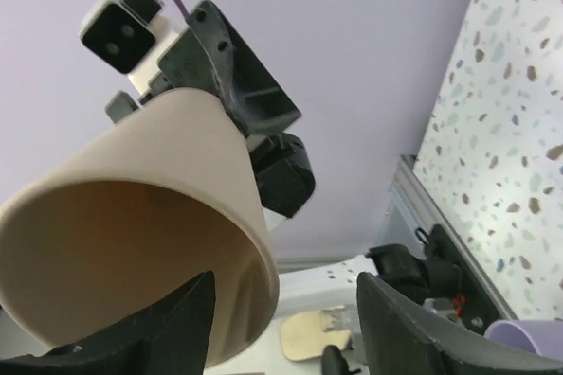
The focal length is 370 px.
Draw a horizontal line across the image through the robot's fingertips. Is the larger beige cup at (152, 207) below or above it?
above
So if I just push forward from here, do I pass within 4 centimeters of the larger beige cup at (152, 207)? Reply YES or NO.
NO
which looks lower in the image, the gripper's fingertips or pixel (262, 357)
pixel (262, 357)
